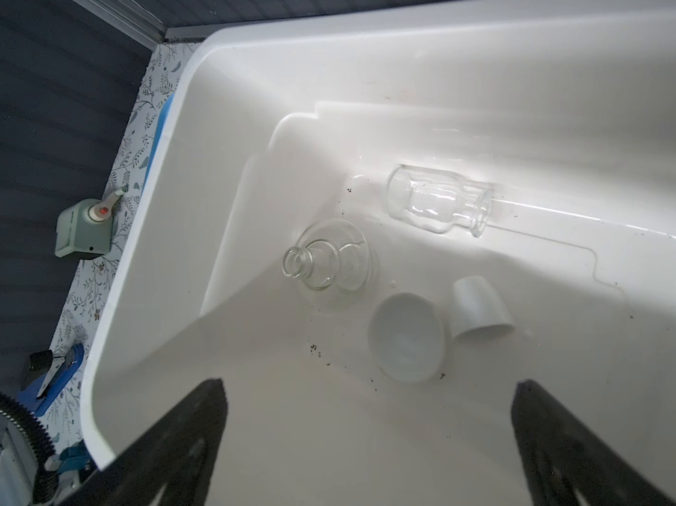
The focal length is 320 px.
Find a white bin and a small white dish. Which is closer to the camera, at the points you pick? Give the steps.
White bin: at (639, 103), depth: about 11.5 cm
Small white dish: at (406, 337), depth: about 25.6 cm
Compare the depths: 11.5 < 25.6
Closer to the camera: white bin
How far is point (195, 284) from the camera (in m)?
0.224
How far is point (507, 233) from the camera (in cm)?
25.0
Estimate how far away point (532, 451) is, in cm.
8.7
